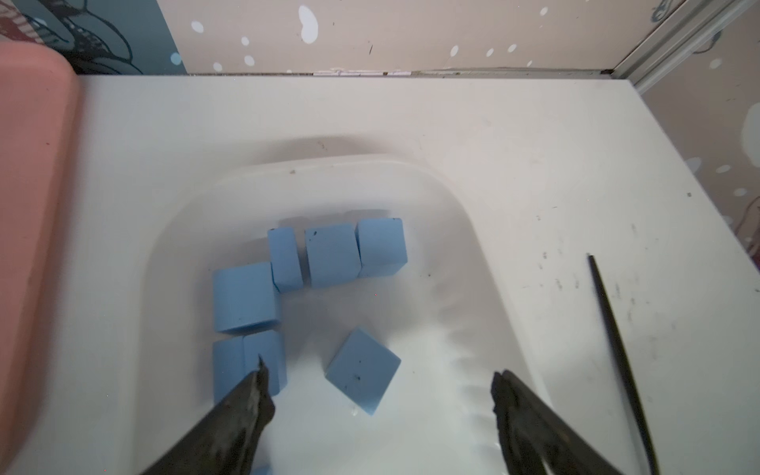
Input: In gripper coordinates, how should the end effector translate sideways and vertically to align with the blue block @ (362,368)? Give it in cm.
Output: 0.8 cm left, then 3.7 cm down.
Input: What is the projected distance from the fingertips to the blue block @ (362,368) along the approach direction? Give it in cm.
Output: 3.3 cm.
